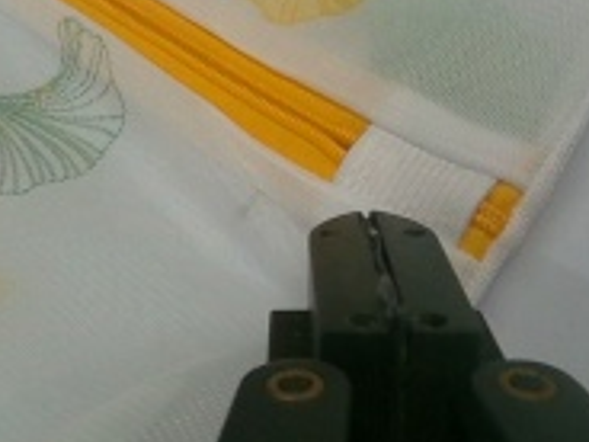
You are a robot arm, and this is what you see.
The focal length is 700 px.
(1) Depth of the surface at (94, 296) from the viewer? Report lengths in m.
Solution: Around 0.114 meters.
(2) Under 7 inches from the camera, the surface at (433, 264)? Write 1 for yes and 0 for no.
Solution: 1
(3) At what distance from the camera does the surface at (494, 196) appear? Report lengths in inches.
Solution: Around 4.3 inches.
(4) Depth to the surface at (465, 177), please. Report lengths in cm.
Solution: Around 11.1 centimeters.
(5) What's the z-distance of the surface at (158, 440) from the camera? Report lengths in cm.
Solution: Around 9.5 centimeters.
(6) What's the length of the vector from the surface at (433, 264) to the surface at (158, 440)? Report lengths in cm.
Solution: Around 4.5 centimeters.
